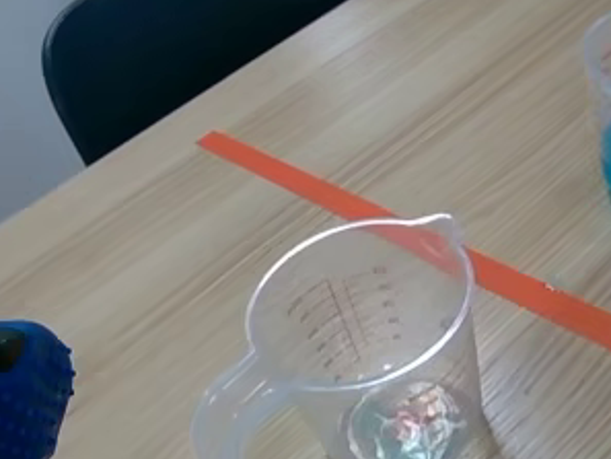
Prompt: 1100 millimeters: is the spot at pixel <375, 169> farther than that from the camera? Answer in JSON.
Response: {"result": false}

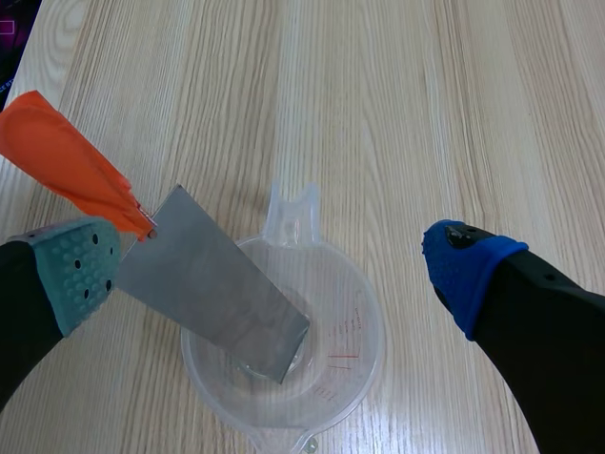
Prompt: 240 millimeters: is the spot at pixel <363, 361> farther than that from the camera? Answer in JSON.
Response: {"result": false}

